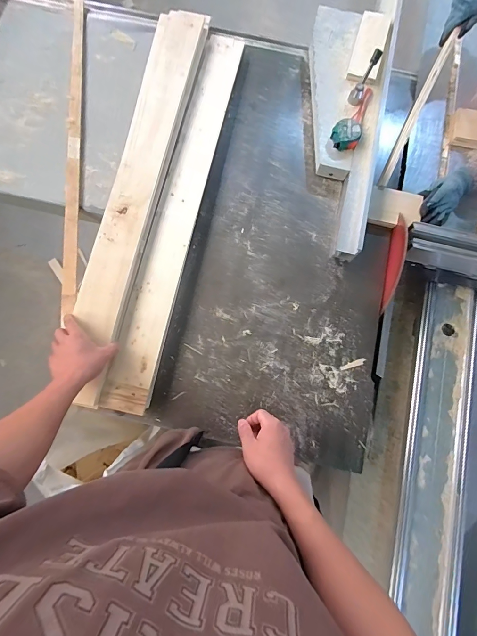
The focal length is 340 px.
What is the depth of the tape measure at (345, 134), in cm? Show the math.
Edge pixels: (345, 118), (345, 150)
Real span across the line of sight ≈ 7.5 cm
Apparent span = 150 - 118 = 32 px
Depth = focal length * real span / apparent span = 340 * 7.5 / 32 = 79.7 cm
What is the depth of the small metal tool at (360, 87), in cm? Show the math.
Edge pixels: (377, 48), (351, 106)
Real span across the line of sight ≈ 14.5 cm
Apparent span = sqrt((377 - 351)^2 + (106 - 48)^2) = 64 px
Depth = focal length * real span / apparent span = 340 * 14.5 / 64 = 77.0 cm
